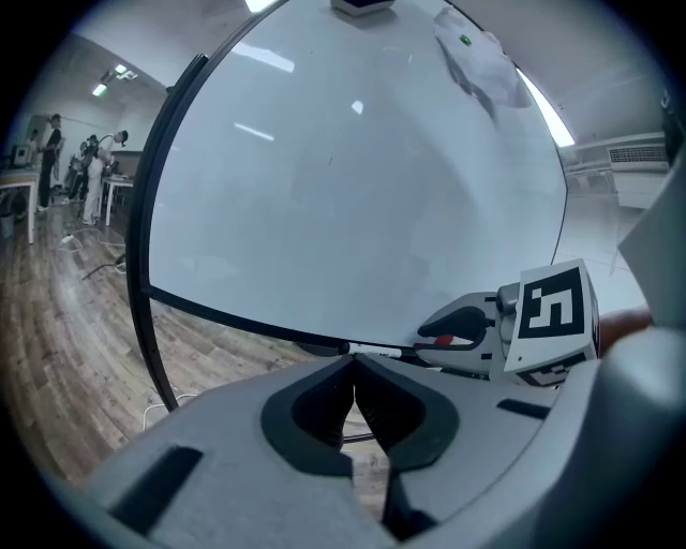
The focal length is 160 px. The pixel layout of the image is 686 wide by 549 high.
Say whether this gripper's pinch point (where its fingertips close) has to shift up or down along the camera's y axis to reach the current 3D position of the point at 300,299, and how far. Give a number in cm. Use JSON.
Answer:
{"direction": "up", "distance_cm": 2.4}

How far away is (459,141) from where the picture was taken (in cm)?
15.2

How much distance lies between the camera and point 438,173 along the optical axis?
0.164 metres

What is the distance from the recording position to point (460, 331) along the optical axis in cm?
18.7

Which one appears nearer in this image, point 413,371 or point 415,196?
point 413,371

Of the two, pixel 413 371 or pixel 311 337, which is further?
pixel 311 337

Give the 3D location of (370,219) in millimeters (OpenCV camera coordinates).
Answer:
(23, -59, 167)

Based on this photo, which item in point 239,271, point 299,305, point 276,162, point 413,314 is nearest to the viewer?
point 276,162

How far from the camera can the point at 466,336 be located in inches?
7.20

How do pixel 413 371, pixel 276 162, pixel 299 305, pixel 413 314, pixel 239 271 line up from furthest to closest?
pixel 413 314 → pixel 299 305 → pixel 239 271 → pixel 276 162 → pixel 413 371

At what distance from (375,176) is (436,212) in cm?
9.1

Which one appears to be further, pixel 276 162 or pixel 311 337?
pixel 311 337

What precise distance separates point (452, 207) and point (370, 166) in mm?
123

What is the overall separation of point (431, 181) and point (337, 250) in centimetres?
13.9

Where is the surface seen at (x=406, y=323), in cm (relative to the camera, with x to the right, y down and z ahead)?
(9.0, 7.7, 24.1)

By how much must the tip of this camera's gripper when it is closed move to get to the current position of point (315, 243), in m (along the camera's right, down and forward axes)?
(-0.042, -0.085, 0.052)

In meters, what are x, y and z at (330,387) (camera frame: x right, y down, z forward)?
(-0.010, 0.062, 0.078)

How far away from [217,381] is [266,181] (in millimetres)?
1279

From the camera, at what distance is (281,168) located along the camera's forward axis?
12.9cm

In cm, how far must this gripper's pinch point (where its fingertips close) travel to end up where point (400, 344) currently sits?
17.7

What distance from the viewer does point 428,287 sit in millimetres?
226

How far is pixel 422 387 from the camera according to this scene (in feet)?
0.206

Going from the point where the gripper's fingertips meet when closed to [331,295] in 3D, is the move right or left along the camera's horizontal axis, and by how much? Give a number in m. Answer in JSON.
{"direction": "left", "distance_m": 0.029}

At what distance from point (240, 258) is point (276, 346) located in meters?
1.344

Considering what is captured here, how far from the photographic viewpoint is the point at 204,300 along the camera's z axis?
0.493 ft

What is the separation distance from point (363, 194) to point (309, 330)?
0.174 metres

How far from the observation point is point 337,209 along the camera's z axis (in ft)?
0.510
